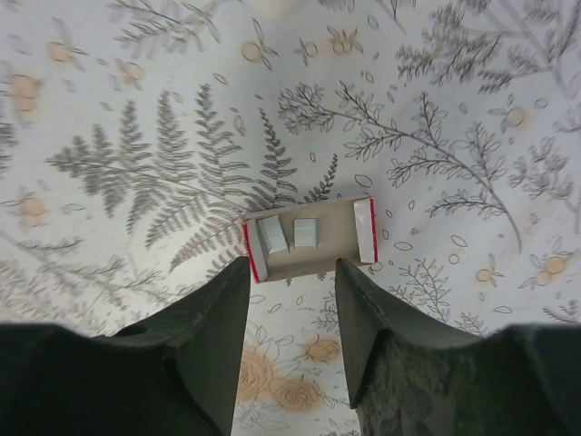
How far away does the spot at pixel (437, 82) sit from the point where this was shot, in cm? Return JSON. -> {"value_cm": 17.2}
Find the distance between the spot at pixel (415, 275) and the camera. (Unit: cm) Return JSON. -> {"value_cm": 20.7}
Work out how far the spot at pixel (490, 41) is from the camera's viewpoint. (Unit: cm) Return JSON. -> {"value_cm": 16.6}
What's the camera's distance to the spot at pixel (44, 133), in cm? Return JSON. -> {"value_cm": 17.4}
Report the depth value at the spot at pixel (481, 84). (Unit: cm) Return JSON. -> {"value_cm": 17.2}
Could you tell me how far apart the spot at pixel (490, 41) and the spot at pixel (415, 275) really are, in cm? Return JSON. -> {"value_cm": 12.6}
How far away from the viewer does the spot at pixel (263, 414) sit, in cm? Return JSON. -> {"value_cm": 23.9}
